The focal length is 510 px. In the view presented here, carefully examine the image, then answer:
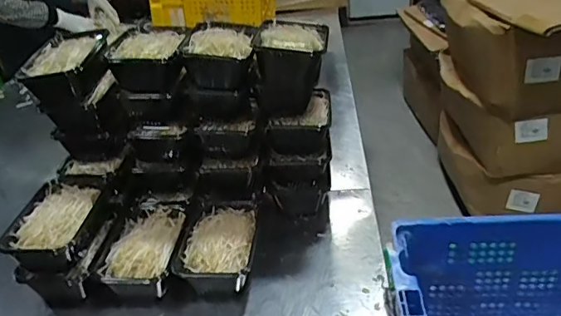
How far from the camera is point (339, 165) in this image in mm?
1076

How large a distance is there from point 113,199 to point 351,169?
1.583 ft

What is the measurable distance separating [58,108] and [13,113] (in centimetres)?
73.6

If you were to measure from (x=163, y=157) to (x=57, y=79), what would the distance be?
21.4 centimetres

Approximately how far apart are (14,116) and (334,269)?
3.700 feet

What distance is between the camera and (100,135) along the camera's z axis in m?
0.896

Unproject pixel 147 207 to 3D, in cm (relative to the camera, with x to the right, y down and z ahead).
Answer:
(-23.9, 8.8, 90.5)

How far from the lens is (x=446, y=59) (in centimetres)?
212.6

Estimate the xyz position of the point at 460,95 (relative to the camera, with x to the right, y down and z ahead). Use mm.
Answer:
(690, -241, 1939)

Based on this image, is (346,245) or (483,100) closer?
(346,245)

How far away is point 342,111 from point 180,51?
58.6 centimetres

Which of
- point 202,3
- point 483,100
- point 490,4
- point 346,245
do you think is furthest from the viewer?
point 483,100

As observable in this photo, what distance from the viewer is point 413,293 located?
680 mm

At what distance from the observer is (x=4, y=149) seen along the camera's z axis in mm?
1510

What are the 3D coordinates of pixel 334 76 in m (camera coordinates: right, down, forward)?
(0.155, -0.234, 1.444)

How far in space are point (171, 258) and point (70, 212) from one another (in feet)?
0.572

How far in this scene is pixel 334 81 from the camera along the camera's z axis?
1427 millimetres

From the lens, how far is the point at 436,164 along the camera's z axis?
254.6cm

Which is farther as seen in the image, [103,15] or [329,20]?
[103,15]

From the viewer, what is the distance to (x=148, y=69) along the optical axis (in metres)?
0.818

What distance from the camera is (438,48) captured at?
7.478 ft

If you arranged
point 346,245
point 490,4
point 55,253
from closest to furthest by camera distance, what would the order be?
point 55,253
point 346,245
point 490,4

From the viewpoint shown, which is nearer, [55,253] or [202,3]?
[55,253]
